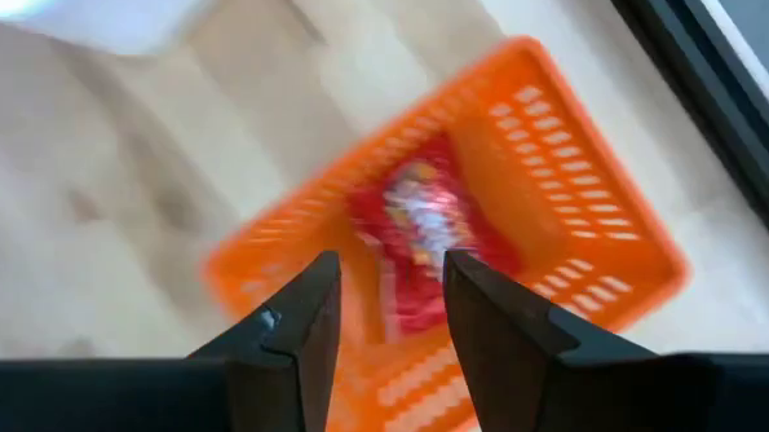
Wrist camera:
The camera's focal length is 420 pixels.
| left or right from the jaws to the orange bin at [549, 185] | Right. |
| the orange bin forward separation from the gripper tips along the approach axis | 8.8 centimeters. |
